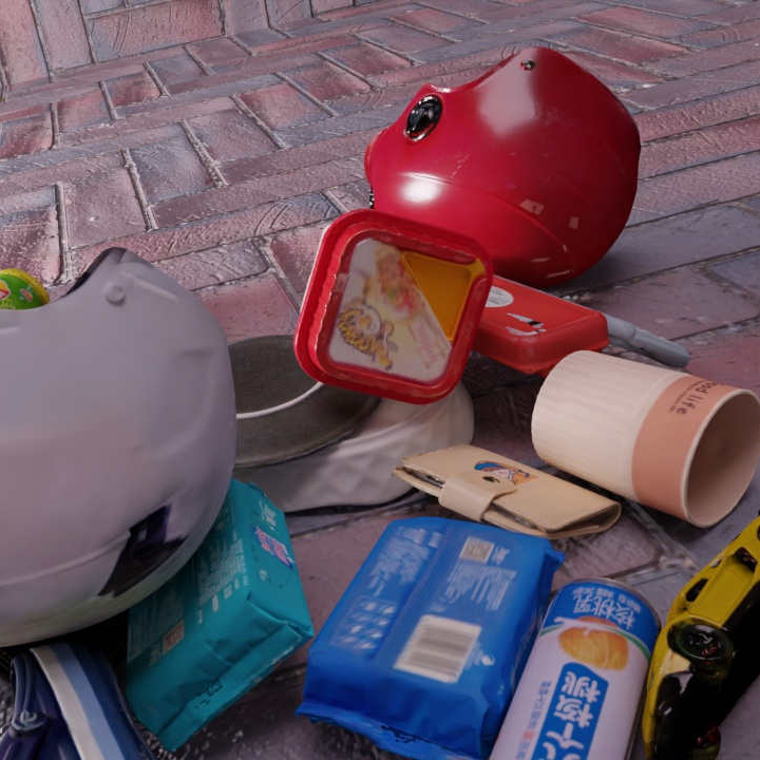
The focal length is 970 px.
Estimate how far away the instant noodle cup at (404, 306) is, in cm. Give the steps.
Opposite edges: (416, 221), (364, 393)
Real size ≈ 12.3 cm
Size in the image = √((416 − 364)² + (393 − 221)²) = 180 px
Depth = focal length × real size / size in the image = 970 × 12.3 / 180 = 66.3 cm
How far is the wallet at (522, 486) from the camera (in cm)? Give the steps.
Opposite edges: (405, 457), (601, 531)
Real size ≈ 12.8 cm
Size in the image = √((601 − 405)² + (531 − 457)²) = 210 px
Depth = focal length × real size / size in the image = 970 × 12.8 / 210 = 59.1 cm
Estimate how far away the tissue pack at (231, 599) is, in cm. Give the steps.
Opposite edges: (124, 692), (290, 537)
Real size ≈ 12.0 cm
Size in the image = √((290 − 124)² + (692 − 537)²) = 227 px
Depth = focal length × real size / size in the image = 970 × 12.0 / 227 = 51.3 cm
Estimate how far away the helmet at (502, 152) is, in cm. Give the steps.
Opposite edges: (409, 102), (628, 219)
Real size ≈ 21.3 cm
Size in the image = √((628 − 409)² + (219 − 102)²) = 248 px
Depth = focal length × real size / size in the image = 970 × 21.3 / 248 = 83.3 cm
